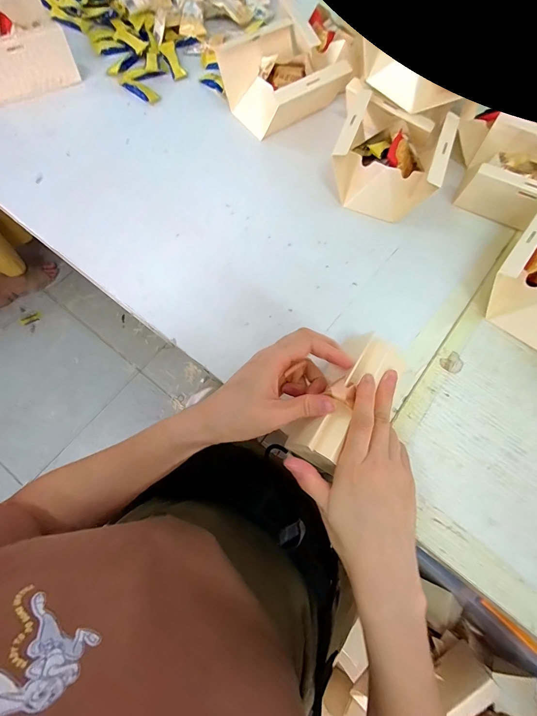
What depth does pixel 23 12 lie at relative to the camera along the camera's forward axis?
0.462m

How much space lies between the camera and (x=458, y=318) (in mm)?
405

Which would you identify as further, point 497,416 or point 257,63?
point 257,63

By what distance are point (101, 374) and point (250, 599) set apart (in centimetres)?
98.9

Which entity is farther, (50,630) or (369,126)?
(369,126)

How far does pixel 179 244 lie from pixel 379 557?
392mm

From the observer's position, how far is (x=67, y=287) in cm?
118.0

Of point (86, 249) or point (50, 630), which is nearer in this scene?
point (50, 630)

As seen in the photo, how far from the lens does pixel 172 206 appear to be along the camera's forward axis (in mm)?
439

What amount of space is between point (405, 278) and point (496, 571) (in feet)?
1.054

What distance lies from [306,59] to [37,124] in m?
0.382

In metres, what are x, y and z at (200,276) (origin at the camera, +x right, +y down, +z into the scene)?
(-0.083, -0.099, 0.413)

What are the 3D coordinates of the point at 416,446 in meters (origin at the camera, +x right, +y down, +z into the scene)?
(0.154, 0.093, 0.352)

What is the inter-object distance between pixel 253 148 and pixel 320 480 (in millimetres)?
455

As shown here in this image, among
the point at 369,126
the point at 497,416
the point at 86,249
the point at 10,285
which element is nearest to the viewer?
the point at 497,416

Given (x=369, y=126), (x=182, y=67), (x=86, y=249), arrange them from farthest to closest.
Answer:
1. (x=182, y=67)
2. (x=369, y=126)
3. (x=86, y=249)

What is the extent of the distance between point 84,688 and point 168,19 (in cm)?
79.3

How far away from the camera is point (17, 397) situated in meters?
1.048

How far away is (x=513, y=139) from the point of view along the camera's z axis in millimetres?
439

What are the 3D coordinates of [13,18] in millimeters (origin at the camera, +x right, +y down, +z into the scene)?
(-344, -458, 455)

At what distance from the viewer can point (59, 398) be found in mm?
1082

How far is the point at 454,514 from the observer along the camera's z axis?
1.090 feet

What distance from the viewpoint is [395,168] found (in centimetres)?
40.9
